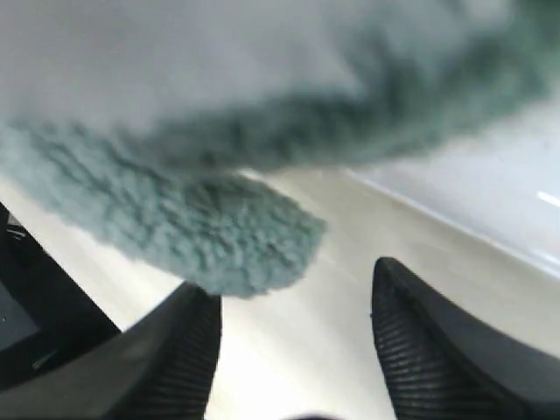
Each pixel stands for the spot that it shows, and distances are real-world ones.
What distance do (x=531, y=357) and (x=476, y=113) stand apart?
92mm

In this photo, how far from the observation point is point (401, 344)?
0.315 ft

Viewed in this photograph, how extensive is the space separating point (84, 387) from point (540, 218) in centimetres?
13.4

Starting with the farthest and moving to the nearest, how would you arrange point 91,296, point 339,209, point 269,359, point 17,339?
point 17,339, point 91,296, point 269,359, point 339,209

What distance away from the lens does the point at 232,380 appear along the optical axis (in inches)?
8.15

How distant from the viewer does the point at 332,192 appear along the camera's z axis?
170 millimetres

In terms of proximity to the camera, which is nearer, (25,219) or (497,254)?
(497,254)

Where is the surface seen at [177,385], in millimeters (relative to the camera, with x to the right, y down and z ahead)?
(-19, 35, 80)

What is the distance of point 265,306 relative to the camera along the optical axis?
0.631ft

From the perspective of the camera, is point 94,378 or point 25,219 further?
point 25,219

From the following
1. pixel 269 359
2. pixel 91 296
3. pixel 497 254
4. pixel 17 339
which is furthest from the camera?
pixel 17 339

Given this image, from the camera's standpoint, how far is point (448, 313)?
3.35 inches

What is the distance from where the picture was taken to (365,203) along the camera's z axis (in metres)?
0.164

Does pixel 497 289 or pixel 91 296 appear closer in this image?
pixel 497 289

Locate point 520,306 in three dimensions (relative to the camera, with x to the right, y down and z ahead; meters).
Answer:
(0.079, 0.037, 0.143)

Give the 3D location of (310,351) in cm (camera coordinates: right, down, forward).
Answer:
(1.3, 6.7, 18.4)

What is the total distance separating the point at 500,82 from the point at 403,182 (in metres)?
0.044

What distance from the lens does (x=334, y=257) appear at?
0.173 meters

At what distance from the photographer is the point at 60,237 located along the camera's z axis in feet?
0.835

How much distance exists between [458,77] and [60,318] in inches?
15.91

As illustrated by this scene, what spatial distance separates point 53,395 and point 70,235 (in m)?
0.213

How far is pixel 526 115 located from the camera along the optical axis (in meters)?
0.134

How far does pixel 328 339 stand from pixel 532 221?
0.292 ft
